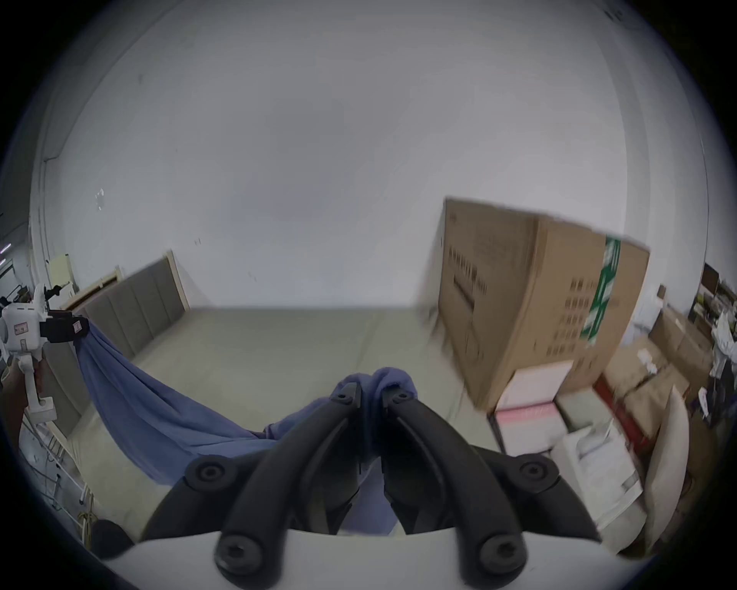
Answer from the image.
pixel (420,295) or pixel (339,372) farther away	pixel (420,295)
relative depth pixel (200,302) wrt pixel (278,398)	54.8 cm
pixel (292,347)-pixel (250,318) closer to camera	pixel (292,347)
